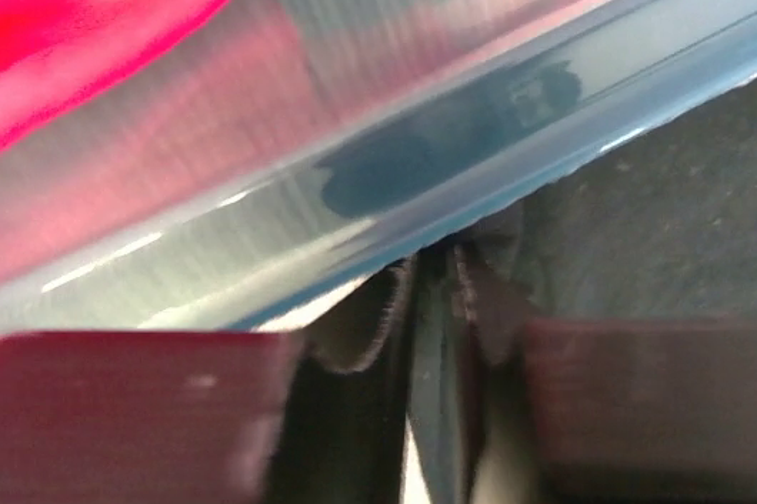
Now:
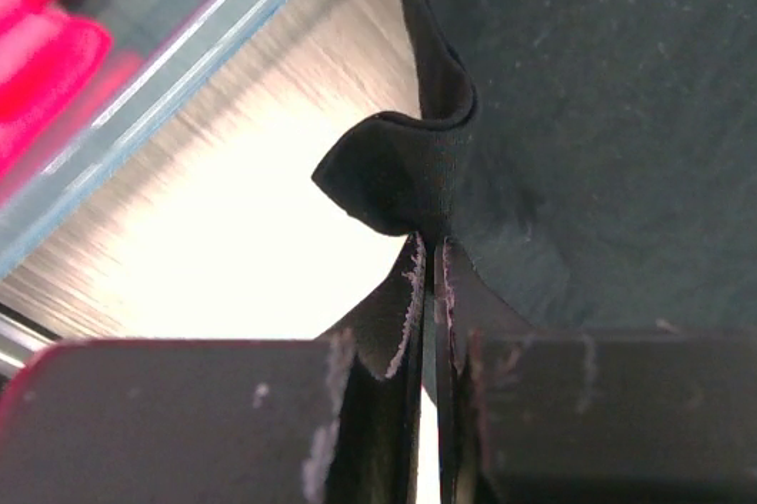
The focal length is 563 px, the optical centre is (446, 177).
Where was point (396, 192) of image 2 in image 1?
moved
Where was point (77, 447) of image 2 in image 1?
on the gripper
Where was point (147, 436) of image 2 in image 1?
on the gripper
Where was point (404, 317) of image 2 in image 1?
on the gripper
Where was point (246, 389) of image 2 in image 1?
on the gripper
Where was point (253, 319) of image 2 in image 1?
hidden
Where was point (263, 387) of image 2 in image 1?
on the gripper
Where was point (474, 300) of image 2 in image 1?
on the gripper
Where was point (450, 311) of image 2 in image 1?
on the gripper
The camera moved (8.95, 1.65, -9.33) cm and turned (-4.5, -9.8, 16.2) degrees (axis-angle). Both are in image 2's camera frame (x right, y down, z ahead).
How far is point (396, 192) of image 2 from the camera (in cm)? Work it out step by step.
Same point in image 1: it moved, so can't triangulate
Depth by eye ≈ 14.6 cm
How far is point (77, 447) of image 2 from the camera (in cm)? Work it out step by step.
Same point in image 1: it moves with the camera, so can't triangulate
Depth by eye ≈ 3.0 cm
